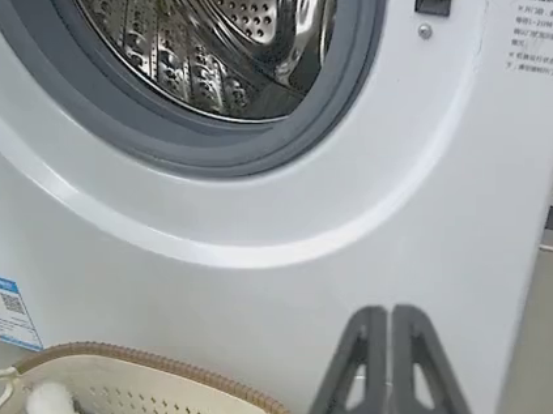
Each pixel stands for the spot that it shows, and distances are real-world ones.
What's the distance between pixel (170, 227) and pixel (17, 15)? about 0.207 metres
closer to camera: pixel (170, 227) or pixel (387, 161)? pixel (387, 161)
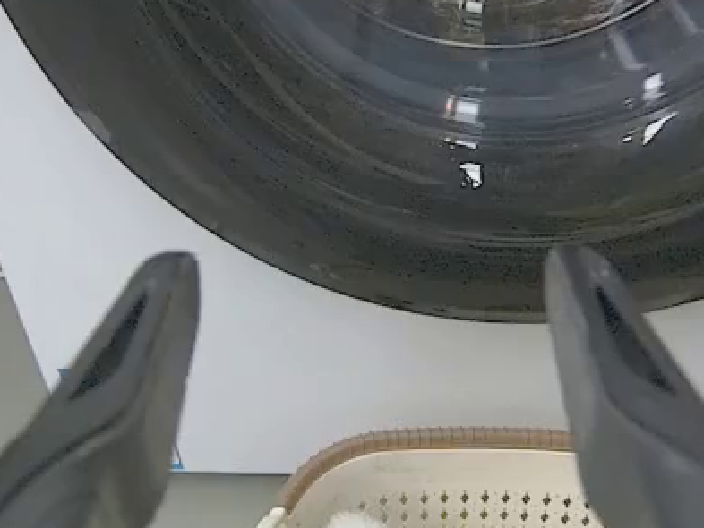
What's the distance between pixel (629, 247) and the door located at (97, 31)? about 0.278 metres
closer to camera: the door located at (97, 31) or pixel (201, 464)? the door located at (97, 31)
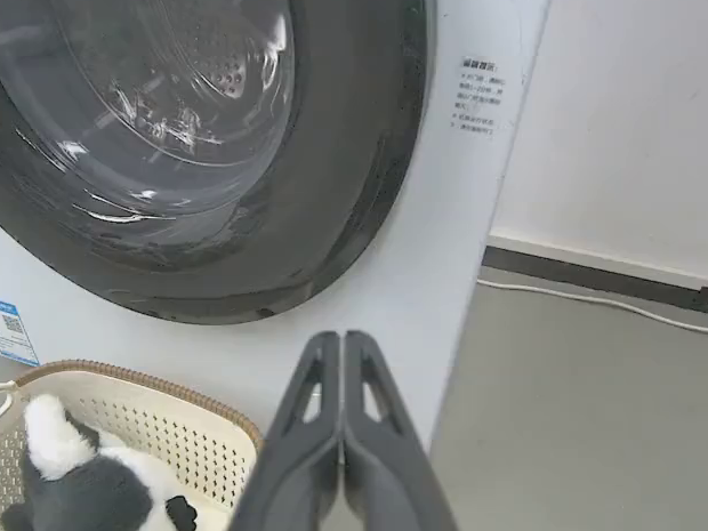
What's the distance between the door located at (137, 104) and pixel (330, 304)? about 0.255 metres
closer to camera: pixel (659, 274) or the door located at (137, 104)? the door located at (137, 104)
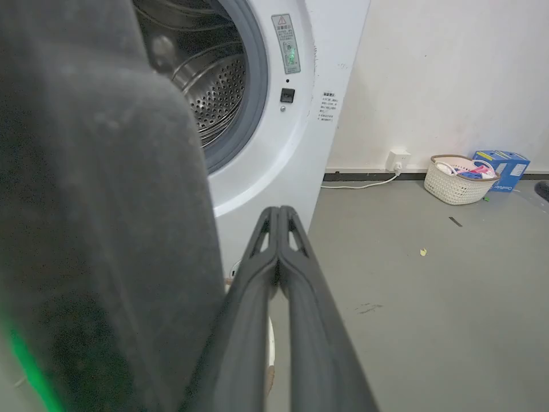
What's the distance between pixel (263, 92) and the wall socket located at (396, 161)? about 1.002 metres
closer to camera: the wall socket located at (396, 161) or pixel (366, 229)? pixel (366, 229)
